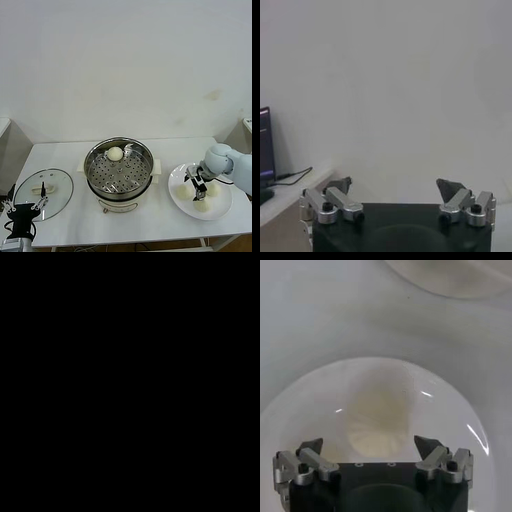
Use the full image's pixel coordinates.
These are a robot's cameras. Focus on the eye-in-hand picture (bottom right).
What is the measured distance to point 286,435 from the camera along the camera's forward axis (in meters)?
0.25

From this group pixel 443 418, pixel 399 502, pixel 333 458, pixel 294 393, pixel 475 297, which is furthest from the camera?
pixel 475 297

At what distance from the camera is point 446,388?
11.18 inches

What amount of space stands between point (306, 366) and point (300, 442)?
0.09 meters

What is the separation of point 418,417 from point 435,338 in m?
0.11

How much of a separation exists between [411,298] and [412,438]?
181mm

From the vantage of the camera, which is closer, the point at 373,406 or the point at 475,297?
the point at 373,406

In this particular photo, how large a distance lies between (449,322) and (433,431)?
14.6 centimetres

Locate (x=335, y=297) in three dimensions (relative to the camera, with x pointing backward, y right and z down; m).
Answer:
(-0.274, -0.063, -0.109)

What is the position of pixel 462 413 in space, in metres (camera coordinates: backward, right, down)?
(-0.290, 0.094, 0.034)

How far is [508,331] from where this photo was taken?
338mm

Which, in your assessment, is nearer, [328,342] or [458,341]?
[328,342]

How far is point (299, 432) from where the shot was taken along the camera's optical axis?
9.94 inches

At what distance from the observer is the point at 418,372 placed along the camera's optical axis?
10.87 inches

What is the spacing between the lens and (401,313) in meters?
0.30

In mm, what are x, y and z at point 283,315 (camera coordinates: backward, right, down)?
(-258, -122, -84)

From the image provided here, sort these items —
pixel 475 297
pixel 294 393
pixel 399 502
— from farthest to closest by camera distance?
pixel 475 297
pixel 294 393
pixel 399 502

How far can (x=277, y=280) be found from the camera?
256mm

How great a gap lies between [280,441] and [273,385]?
67 millimetres

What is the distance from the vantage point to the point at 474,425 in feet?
0.96

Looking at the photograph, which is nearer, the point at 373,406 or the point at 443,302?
the point at 373,406

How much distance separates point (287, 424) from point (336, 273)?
192 millimetres

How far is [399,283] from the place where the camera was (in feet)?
0.97
